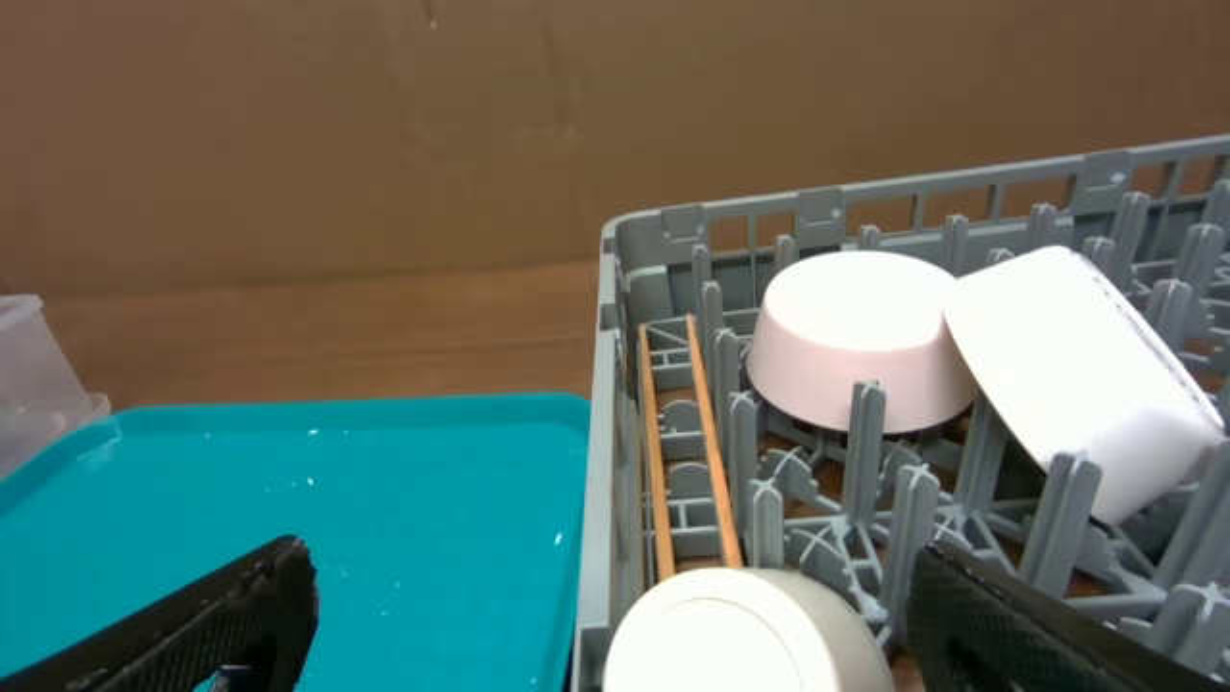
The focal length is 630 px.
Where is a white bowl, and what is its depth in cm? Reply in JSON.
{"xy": [1090, 391], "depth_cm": 21.6}
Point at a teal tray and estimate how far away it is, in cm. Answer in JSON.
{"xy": [425, 489], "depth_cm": 36.9}
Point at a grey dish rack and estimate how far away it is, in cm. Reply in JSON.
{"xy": [992, 519], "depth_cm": 27.5}
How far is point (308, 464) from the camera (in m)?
0.405
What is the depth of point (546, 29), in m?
0.528
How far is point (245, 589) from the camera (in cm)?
7.7
